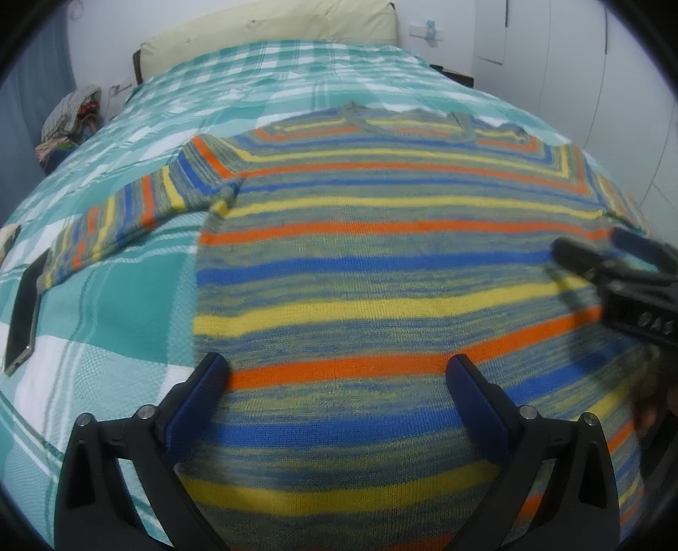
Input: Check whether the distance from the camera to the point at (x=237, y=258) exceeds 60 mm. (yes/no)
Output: Yes
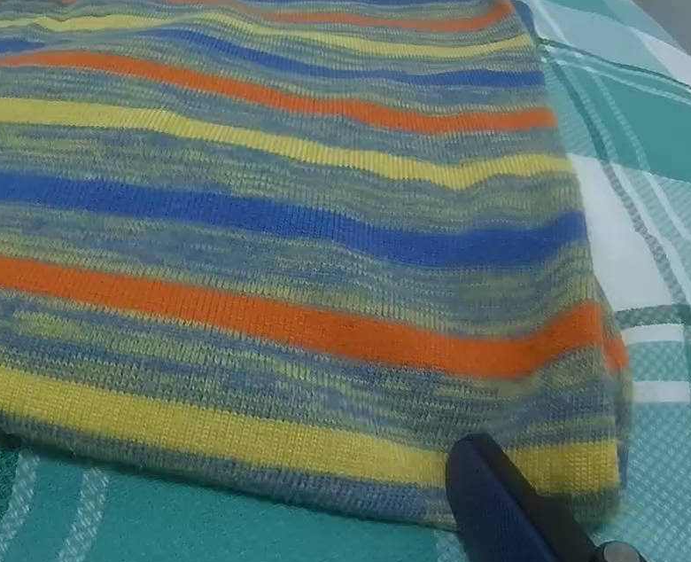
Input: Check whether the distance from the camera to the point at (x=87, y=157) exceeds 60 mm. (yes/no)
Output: Yes
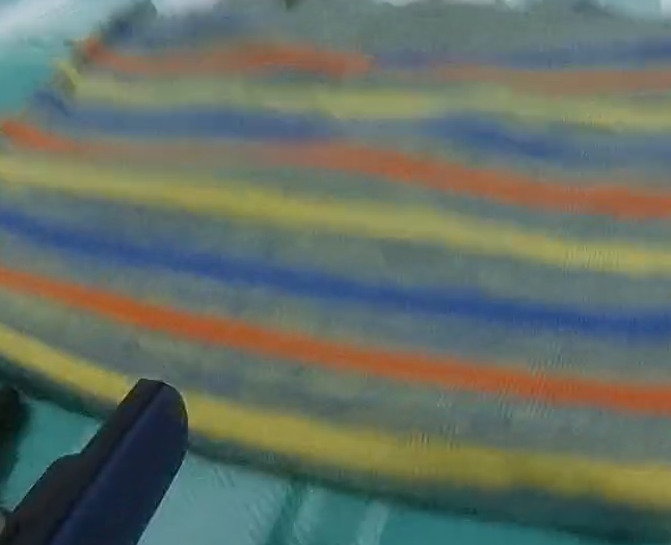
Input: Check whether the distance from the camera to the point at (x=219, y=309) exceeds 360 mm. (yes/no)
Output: No
